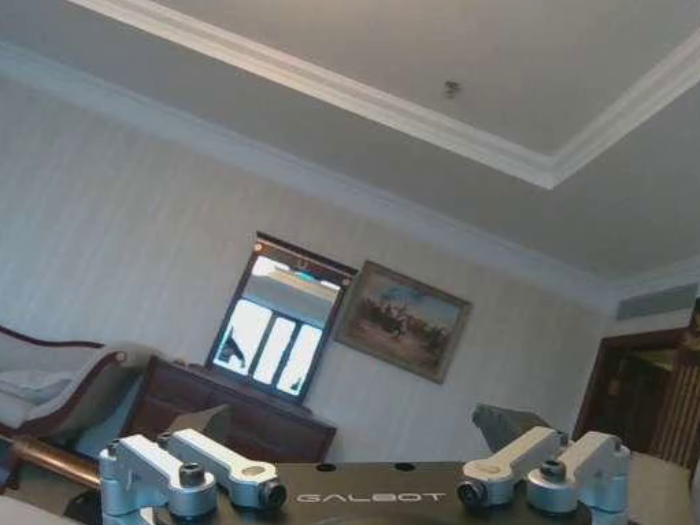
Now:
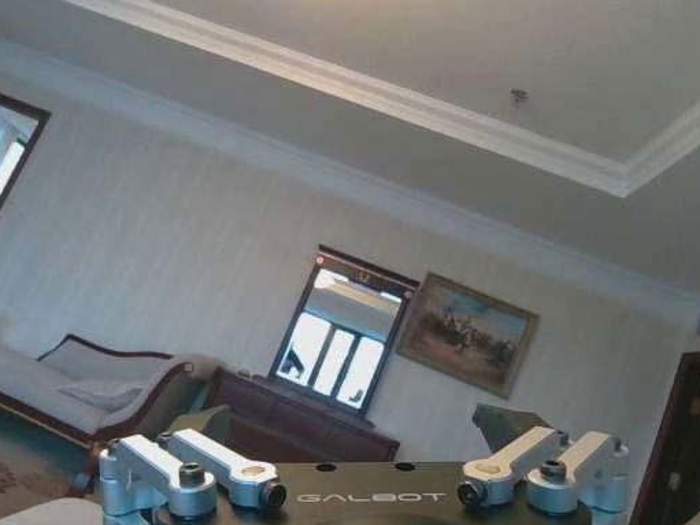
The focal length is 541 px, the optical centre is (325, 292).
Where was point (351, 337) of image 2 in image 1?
[291, 325]
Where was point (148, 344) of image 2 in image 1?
[78, 333]
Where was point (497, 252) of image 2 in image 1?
[433, 241]
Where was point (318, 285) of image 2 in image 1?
[256, 273]
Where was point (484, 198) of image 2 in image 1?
[420, 187]
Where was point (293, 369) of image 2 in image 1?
[233, 357]
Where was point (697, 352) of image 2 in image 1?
[616, 337]
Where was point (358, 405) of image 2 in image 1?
[296, 392]
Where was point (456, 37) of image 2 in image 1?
[392, 26]
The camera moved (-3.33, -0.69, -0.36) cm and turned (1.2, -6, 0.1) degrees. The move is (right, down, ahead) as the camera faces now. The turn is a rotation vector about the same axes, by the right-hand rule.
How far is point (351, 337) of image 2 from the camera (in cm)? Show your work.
Same point in image 1: (291, 325)
Lens distortion: small
With the camera's turn undone = (291, 325) rotated by (-1.2, 6, -0.1) degrees = (348, 336)
Shift in x = 348 - 351 = -3 px, too small to triangulate
Depth ≈ 364.2 cm
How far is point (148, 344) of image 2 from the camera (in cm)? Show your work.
Same point in image 1: (78, 333)
Lens distortion: small
With the camera's turn undone = (78, 333) rotated by (-1.2, 6, -0.1) degrees = (143, 343)
Shift in x = 143 - 148 = -5 px, too small to triangulate
Depth ≈ 371.6 cm
